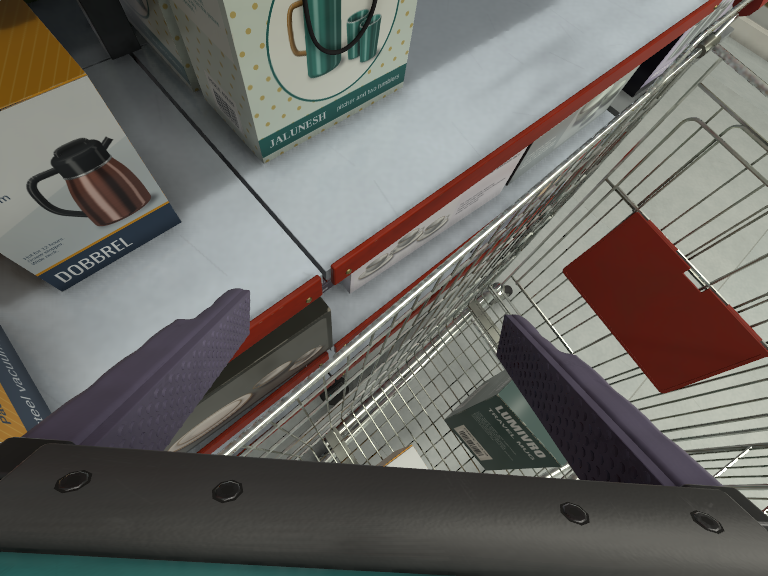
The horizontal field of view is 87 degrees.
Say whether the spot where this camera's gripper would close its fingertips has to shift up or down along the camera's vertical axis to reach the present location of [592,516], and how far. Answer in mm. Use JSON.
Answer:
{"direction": "down", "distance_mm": 21}

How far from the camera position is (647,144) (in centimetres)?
177.9

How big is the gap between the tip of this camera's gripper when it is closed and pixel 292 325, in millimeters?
431

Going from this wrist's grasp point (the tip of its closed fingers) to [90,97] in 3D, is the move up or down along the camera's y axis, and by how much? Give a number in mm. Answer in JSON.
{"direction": "up", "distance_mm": 175}

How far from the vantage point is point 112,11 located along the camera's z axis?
561mm

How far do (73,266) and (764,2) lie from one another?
87.8cm

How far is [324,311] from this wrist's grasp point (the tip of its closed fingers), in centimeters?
43.1

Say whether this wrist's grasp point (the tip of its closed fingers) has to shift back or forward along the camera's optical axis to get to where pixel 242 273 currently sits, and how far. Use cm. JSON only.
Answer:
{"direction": "forward", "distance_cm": 28.1}

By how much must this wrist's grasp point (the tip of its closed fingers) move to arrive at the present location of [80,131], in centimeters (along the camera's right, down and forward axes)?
(-25.6, -15.2, 13.6)

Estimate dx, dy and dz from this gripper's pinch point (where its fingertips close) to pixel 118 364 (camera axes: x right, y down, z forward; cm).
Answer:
(-7.5, 0.4, -8.8)

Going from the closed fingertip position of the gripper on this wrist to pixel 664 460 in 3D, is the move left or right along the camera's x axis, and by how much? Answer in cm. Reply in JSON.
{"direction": "right", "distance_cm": 7.5}

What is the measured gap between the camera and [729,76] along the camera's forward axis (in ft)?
6.679

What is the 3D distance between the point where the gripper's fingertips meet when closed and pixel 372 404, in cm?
60.9

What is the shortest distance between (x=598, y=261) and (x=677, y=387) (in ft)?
0.773

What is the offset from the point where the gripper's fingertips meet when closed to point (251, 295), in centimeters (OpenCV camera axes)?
(-15.4, -1.0, 27.1)

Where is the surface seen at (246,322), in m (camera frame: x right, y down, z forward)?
(-0.067, 0.017, 0.196)

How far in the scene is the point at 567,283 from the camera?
145.1 cm

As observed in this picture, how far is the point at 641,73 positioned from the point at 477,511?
1487mm

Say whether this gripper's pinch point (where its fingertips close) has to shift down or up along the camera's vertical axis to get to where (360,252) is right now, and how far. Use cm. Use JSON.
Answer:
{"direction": "up", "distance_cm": 6.3}

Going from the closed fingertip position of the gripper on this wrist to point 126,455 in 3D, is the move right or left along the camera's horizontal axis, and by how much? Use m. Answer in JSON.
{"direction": "left", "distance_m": 0.042}
